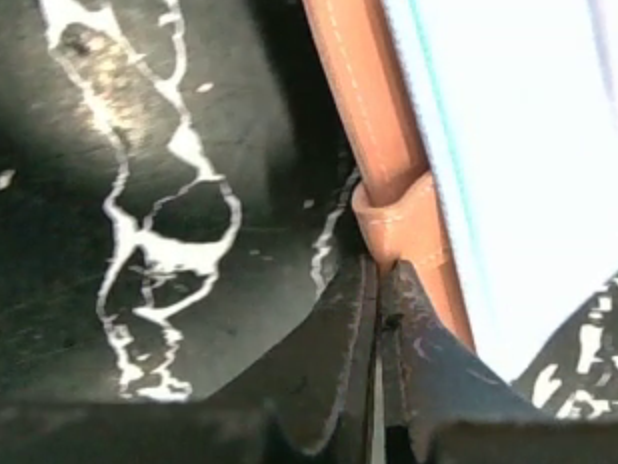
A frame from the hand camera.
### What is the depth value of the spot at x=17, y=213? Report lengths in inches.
Approximately 5.6 in.

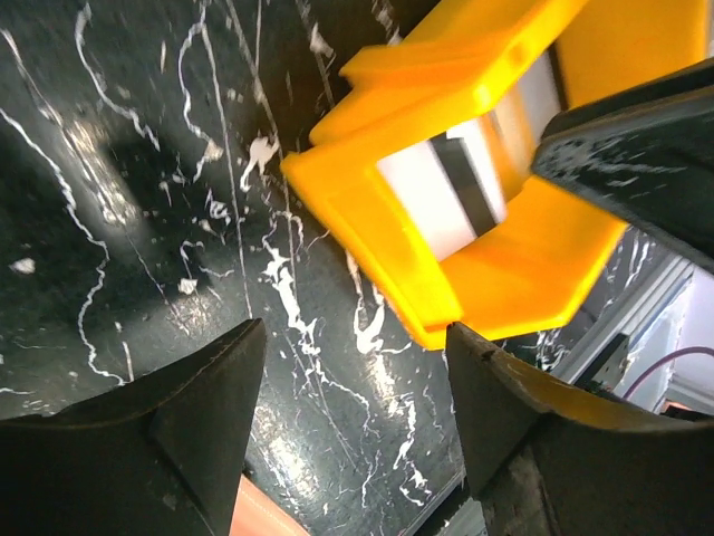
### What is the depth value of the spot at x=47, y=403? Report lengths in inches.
Approximately 5.6 in.

